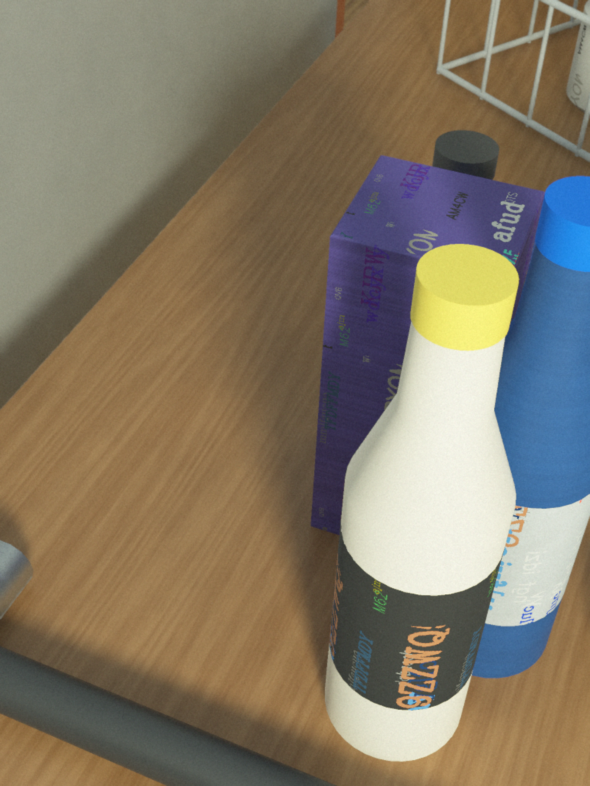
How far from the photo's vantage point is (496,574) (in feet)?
1.309

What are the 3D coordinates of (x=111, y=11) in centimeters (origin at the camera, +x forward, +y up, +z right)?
(74.9, 26.0, -12.5)

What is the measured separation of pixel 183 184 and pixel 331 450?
49.4 cm

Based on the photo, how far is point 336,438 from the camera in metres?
0.502

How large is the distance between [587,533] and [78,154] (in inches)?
17.11

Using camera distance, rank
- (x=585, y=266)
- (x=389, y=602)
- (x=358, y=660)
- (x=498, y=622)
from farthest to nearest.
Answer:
(x=498, y=622) → (x=358, y=660) → (x=389, y=602) → (x=585, y=266)

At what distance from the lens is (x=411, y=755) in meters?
0.458

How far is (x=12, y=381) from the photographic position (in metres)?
0.771

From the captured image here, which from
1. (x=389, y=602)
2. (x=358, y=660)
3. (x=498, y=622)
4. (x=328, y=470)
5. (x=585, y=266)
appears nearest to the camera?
(x=585, y=266)

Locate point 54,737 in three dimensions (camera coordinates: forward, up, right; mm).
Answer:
(462, -145, -101)

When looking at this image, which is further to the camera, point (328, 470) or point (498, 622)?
point (328, 470)

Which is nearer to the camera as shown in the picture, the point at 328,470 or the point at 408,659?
the point at 408,659

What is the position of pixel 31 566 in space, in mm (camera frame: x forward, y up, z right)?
(508, -80, -121)

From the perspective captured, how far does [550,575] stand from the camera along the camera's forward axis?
44.4 cm

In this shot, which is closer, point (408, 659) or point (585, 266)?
point (585, 266)

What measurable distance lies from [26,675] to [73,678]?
19mm

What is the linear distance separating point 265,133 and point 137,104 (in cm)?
9.8

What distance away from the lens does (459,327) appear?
31.8 centimetres

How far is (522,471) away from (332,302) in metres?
0.107

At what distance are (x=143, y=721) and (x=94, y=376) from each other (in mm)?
239

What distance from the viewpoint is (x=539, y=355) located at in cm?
38.1

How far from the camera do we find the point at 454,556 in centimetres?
36.7

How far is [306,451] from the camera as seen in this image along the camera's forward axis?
58.9 cm
